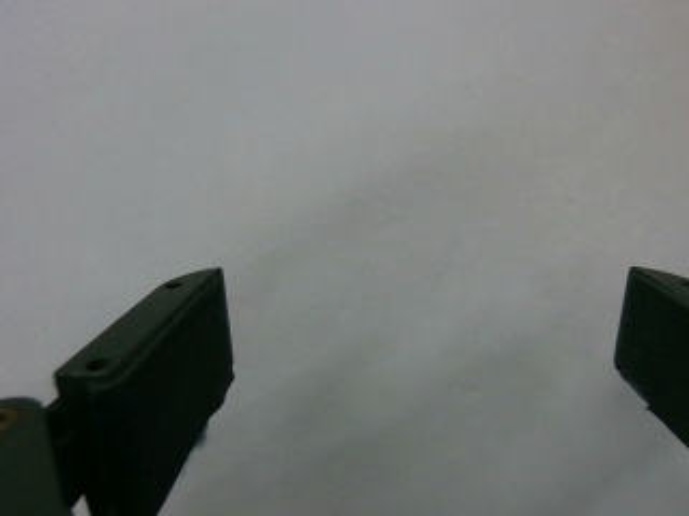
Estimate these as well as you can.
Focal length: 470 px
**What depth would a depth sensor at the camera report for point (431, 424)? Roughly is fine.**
117 millimetres

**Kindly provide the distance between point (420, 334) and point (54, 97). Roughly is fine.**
172 millimetres

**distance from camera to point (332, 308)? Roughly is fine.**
136 millimetres

